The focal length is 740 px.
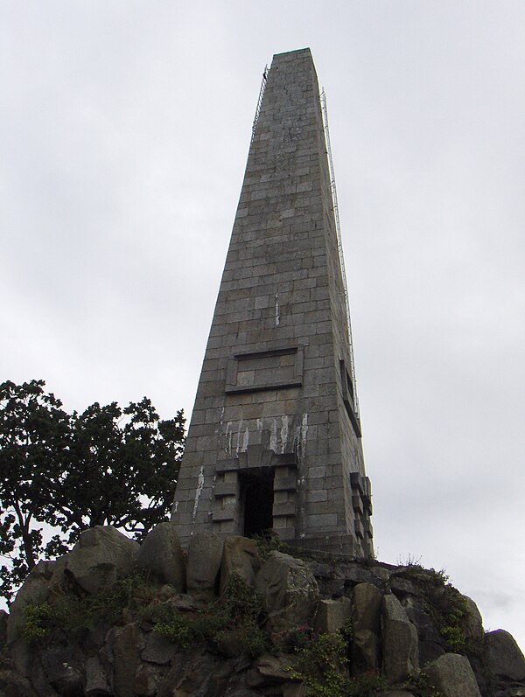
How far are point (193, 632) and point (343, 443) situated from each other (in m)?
5.62

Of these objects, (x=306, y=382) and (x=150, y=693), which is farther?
(x=306, y=382)

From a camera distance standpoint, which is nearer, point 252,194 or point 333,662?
point 333,662

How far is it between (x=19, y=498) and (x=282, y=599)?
1476cm

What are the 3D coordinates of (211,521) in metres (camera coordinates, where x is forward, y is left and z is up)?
(14.52, 1.00, -3.40)

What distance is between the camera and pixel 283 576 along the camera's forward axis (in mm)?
11141

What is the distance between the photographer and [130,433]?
2523 cm

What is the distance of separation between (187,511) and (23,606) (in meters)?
3.83

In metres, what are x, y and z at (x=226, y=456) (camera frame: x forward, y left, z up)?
(15.36, 0.75, -2.25)

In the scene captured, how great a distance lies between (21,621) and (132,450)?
12669 millimetres

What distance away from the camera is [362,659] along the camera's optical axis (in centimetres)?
1050

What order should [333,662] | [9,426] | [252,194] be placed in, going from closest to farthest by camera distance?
1. [333,662]
2. [252,194]
3. [9,426]

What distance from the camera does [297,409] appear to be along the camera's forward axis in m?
15.6

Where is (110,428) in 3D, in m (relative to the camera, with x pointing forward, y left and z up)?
(24.94, 5.11, -2.68)

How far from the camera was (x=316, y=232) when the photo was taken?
1847 cm

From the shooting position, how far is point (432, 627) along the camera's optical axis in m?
11.5

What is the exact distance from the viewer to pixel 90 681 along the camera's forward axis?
10.7 m

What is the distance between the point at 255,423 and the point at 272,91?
11717 mm

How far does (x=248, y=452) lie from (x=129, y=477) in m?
10.3

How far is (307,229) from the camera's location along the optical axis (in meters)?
18.6

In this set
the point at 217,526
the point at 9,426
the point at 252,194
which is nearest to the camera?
the point at 217,526

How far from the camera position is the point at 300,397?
15.8 metres

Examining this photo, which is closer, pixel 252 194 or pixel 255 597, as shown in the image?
pixel 255 597
